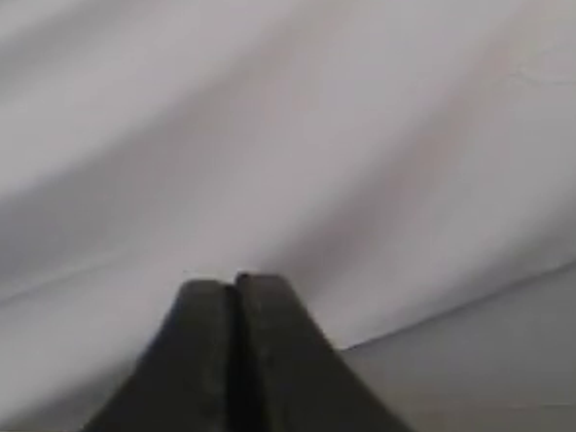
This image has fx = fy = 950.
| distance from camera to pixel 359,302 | 112.3 centimetres |
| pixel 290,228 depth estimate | 110.5 centimetres |
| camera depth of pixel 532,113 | 104.3 centimetres |
